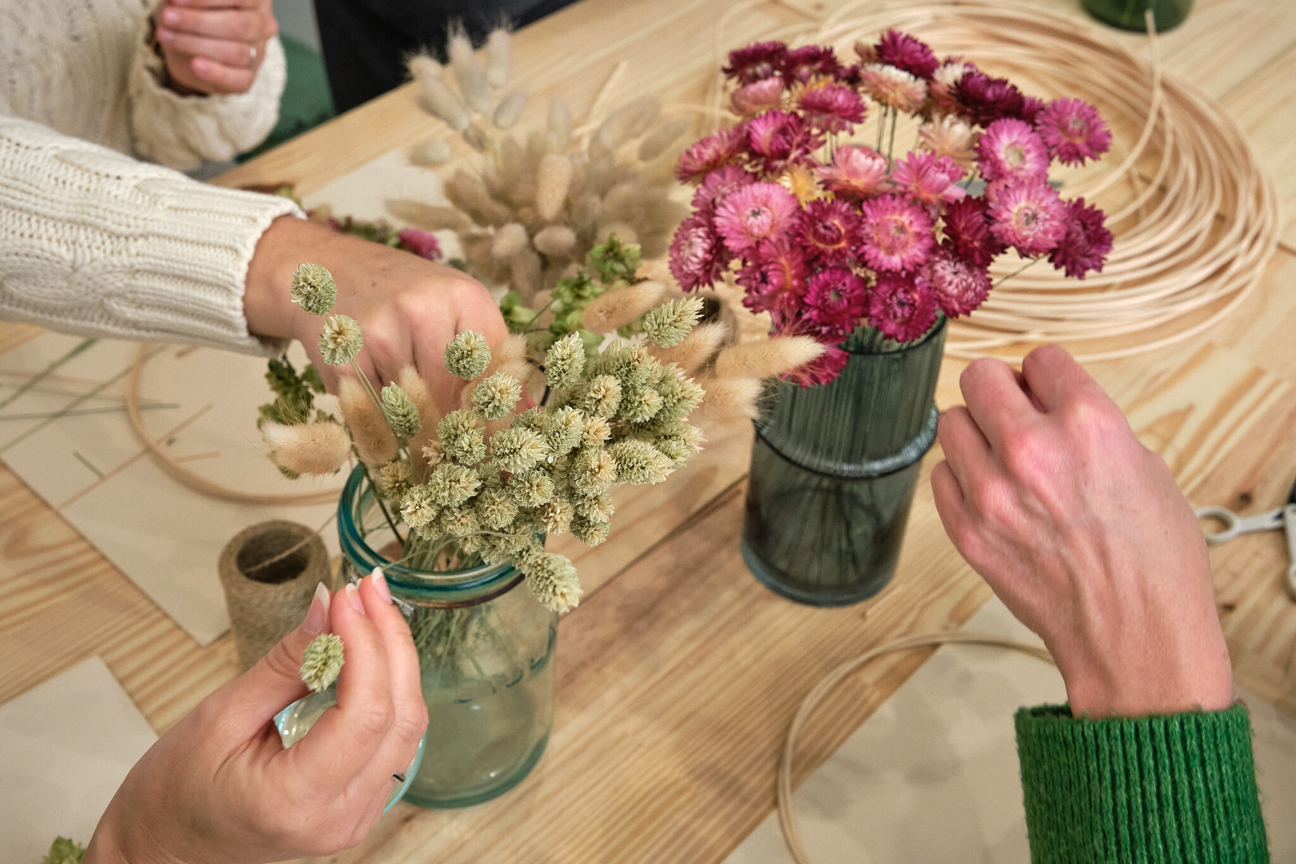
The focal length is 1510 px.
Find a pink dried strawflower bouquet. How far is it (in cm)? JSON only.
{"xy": [880, 201], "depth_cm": 68.4}
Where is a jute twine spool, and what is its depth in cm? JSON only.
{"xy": [270, 583], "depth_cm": 75.7}
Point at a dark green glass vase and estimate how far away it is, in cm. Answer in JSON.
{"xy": [841, 470], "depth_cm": 77.4}
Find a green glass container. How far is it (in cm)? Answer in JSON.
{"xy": [464, 659], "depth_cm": 70.2}
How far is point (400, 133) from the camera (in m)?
1.146
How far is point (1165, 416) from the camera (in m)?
0.967
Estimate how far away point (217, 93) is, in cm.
107.7
